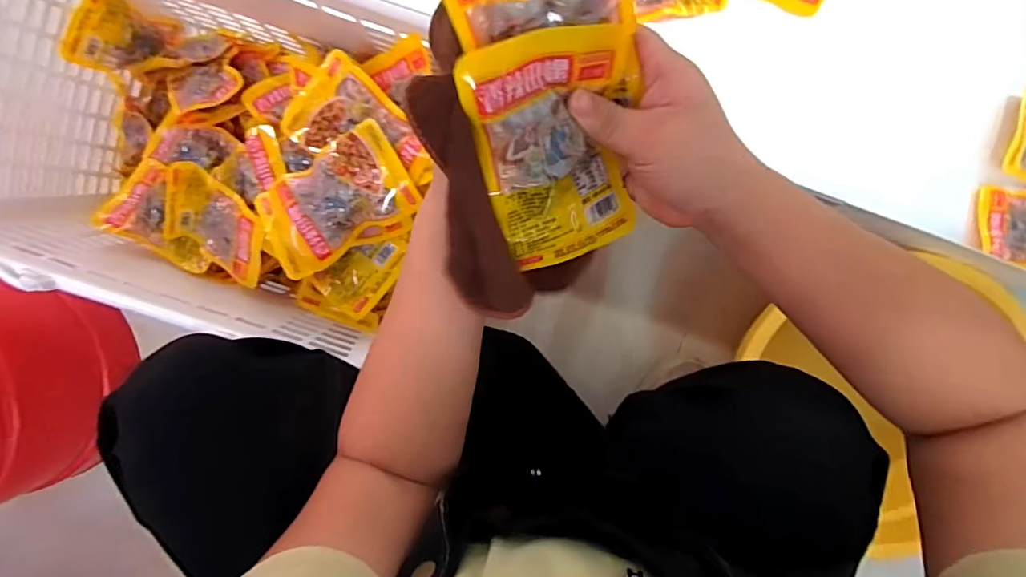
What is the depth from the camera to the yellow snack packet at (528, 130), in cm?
27.0
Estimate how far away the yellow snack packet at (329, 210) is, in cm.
45.5
